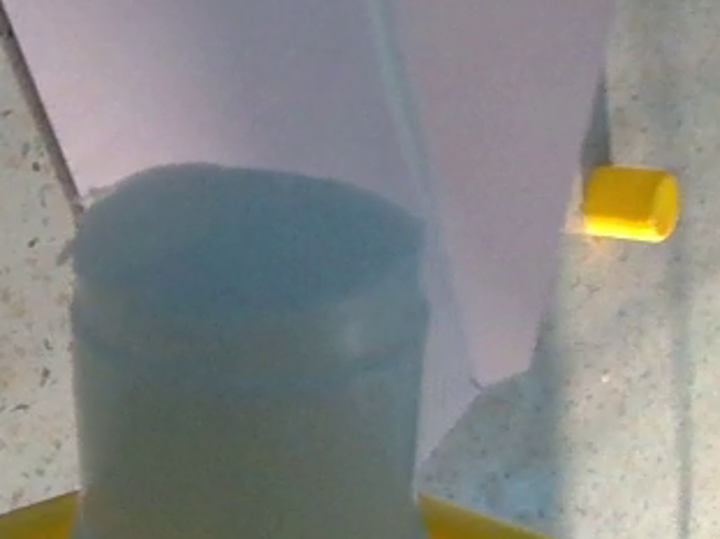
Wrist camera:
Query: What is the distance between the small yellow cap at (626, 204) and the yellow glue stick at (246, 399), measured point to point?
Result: 30.6 cm
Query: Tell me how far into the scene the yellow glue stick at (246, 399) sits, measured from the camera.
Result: 4.9 cm
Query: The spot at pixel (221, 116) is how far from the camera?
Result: 19.4 cm
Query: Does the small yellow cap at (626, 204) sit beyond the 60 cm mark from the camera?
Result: no
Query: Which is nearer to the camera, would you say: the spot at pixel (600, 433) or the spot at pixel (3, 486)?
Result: the spot at pixel (3, 486)
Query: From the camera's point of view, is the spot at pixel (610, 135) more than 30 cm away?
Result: yes
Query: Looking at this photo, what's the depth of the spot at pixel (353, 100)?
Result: 23.0 cm
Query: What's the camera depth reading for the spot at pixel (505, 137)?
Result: 29.2 cm
